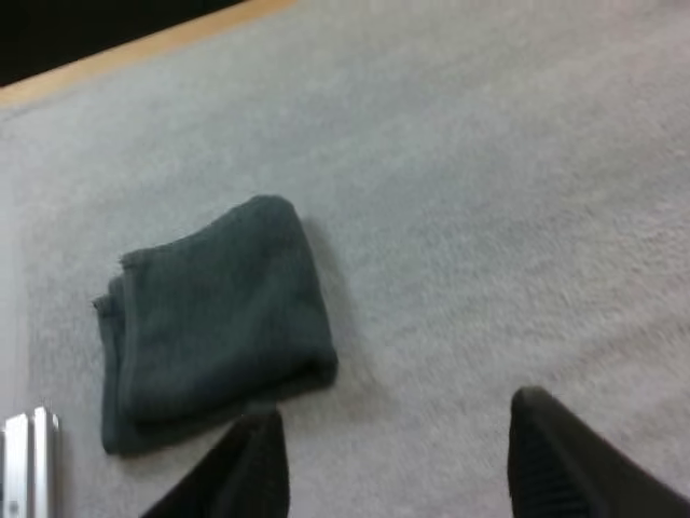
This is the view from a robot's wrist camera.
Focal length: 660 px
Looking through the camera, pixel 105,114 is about 24.4 inches away.
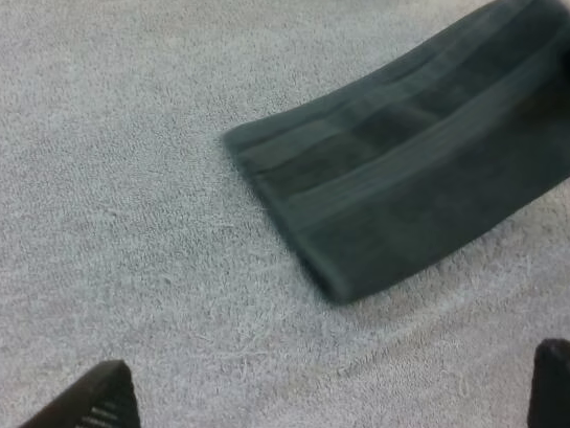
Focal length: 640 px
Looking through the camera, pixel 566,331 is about 16.6 inches away.
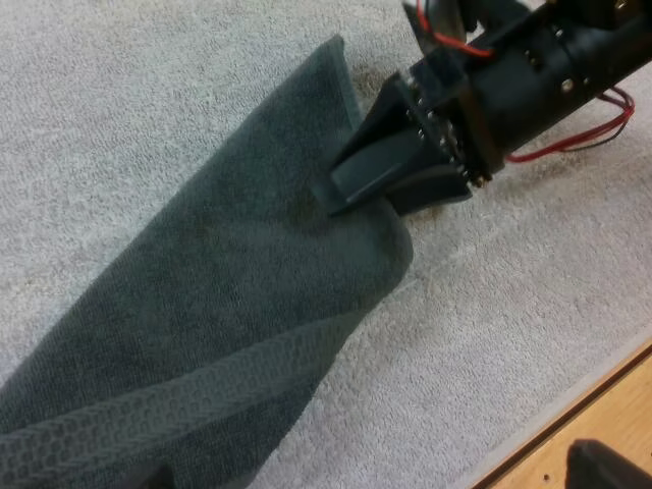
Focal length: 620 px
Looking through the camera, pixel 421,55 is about 16.7 inches away.
